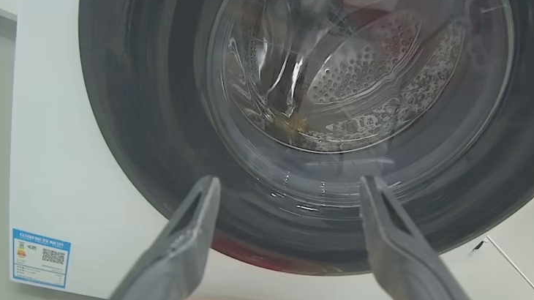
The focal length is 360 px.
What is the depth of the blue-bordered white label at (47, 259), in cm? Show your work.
Real size ≈ 7.2 cm
Edge pixels: (12, 254), (67, 263)
Size in pixels = √((67 - 12)² + (263 - 254)²) = 56 px
Distance from the camera = focal length × real size / size in pixels = 360 × 7.2 / 56 = 46.3 cm
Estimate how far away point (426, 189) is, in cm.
42.9
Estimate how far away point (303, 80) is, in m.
0.373
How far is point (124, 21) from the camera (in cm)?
27.0
